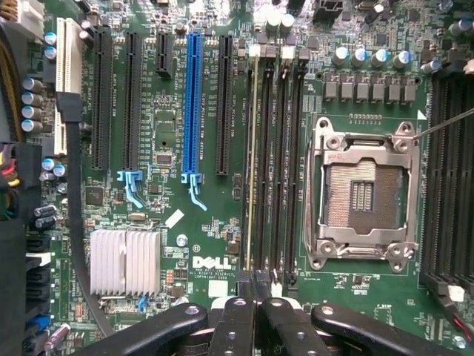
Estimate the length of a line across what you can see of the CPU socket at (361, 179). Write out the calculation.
True size ≈ 8.4 cm
Edge pixels: (360, 258), (363, 133)
Size in pixels = √((363 - 360)² + (258 - 133)²) = 125 px
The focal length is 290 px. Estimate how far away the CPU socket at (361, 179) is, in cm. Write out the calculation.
Depth = focal length · true size / size in pixels = 290 · 8.4 / 125 = 19.5 cm
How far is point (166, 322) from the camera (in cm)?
9.2
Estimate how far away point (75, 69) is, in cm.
18.8
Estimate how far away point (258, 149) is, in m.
0.197
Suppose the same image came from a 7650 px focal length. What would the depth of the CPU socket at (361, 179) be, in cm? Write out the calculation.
Depth = focal length · true size / size in pixels = 7650 · 8.4 / 125 = 514.1 cm
